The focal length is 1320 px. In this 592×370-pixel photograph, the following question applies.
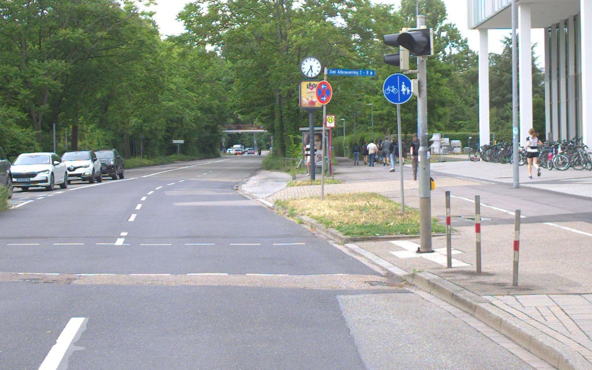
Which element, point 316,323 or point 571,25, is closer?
point 316,323

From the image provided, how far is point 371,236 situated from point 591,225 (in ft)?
12.6

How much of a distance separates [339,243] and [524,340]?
1104 centimetres

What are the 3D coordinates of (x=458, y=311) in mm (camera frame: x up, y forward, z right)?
(-1204, 12645, 1544)

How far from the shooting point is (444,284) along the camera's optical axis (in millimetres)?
13928

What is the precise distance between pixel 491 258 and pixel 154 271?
442 cm

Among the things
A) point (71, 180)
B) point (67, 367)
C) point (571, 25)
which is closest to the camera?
point (67, 367)

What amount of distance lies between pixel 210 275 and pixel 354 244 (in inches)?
203

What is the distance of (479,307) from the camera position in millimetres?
12140

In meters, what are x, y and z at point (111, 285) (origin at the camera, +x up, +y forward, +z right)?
(-1.13, 15.01, -2.09)

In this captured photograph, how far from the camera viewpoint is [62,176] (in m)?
50.1

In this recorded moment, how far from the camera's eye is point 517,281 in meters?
13.9

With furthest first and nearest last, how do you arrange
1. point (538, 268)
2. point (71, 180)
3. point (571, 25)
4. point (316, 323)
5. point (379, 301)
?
point (571, 25) → point (71, 180) → point (538, 268) → point (379, 301) → point (316, 323)

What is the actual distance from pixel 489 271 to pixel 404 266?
2918 mm

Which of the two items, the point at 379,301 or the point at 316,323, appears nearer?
the point at 316,323

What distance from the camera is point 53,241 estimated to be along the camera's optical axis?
71.5 ft

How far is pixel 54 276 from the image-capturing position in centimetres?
1601

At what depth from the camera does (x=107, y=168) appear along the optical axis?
2418 inches

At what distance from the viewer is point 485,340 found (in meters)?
10.7

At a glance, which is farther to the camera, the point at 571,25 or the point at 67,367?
the point at 571,25

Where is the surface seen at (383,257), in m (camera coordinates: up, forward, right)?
(-1.01, 18.52, 1.22)

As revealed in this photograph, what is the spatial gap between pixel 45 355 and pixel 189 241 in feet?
39.9

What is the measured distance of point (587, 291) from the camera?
42.6ft
